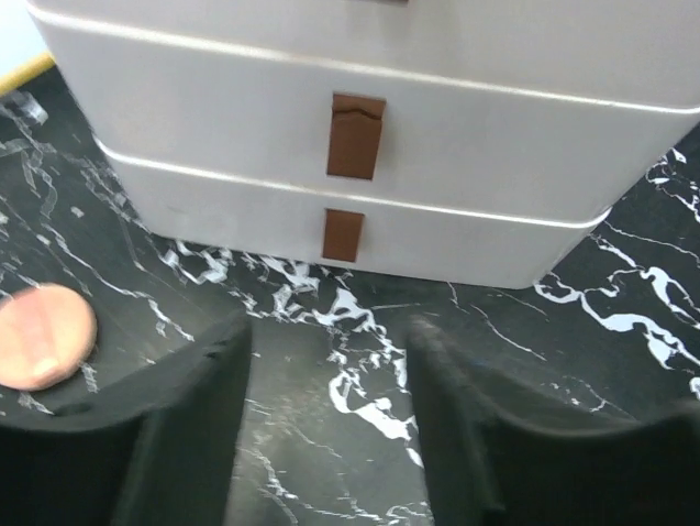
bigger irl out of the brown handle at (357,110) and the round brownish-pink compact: the round brownish-pink compact
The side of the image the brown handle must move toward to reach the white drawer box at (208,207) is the left.
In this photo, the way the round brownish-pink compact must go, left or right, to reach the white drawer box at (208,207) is right.
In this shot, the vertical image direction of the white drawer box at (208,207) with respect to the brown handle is down.
